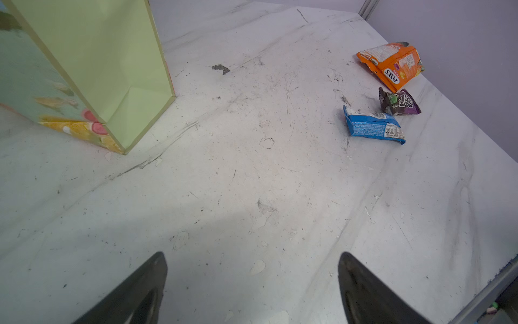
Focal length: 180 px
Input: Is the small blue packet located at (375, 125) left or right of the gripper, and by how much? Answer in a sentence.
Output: The off-center distance of the small blue packet located at (375, 125) from the gripper centerline is 8.6 in to the right.
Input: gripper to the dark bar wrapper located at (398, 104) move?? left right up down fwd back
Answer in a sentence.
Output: From the current fingertip position, the dark bar wrapper located at (398, 104) is reached by moving 11.2 in to the right, 0.7 in up and 11.7 in forward.
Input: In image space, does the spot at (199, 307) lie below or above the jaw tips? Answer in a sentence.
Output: The spot at (199, 307) appears below the jaw tips in the image.
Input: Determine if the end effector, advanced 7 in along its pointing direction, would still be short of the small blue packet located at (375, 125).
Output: Yes
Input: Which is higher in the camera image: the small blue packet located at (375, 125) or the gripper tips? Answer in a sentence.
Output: The small blue packet located at (375, 125) is higher in the camera image.
